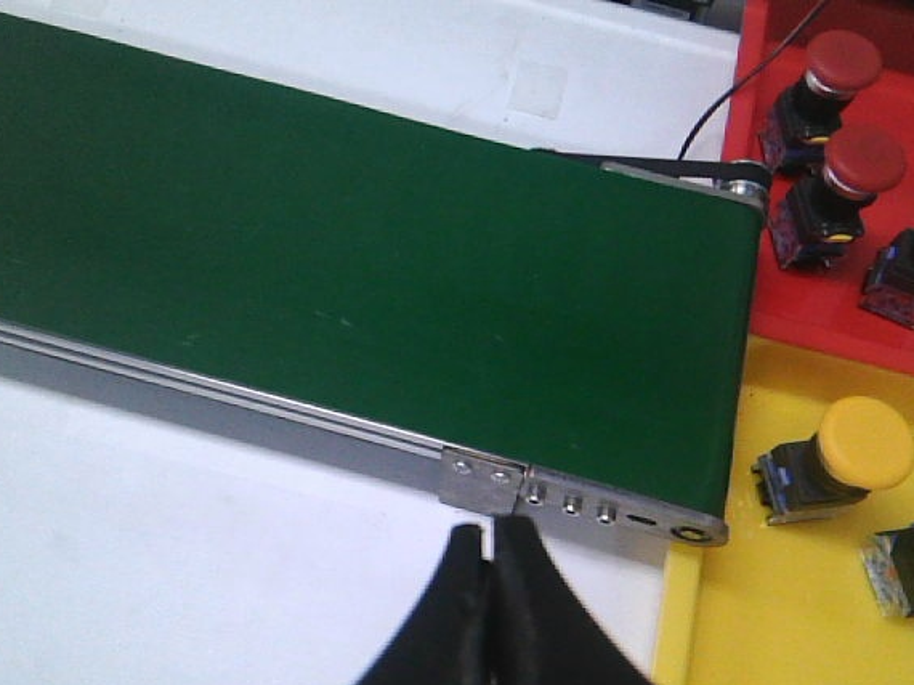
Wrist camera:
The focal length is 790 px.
Prompt: Which way should the camera pan to bring the yellow tray at pixel (788, 661) to the centre of the view, right or left?
1: right
2: left
Response: 1

Prompt: Sideways bump of the red button at pixel (845, 63) with the gripper: trailing edge is right or left, camera view?
1: left
2: right
Response: 1

